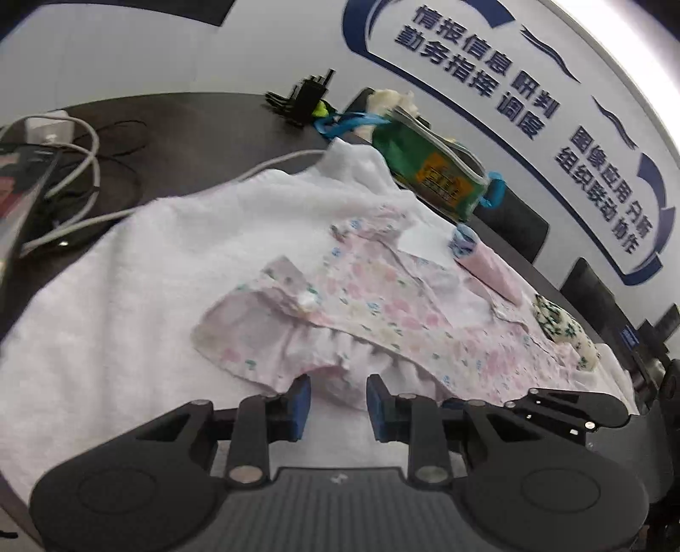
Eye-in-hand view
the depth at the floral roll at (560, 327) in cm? 46.1 cm
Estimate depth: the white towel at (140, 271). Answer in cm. 15.0 cm
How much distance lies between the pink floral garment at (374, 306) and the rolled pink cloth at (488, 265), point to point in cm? 32.2 cm
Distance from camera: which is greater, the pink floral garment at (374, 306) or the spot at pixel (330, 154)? The spot at pixel (330, 154)
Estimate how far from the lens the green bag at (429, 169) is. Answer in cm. 64.8 cm
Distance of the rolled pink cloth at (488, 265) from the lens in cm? 46.2 cm
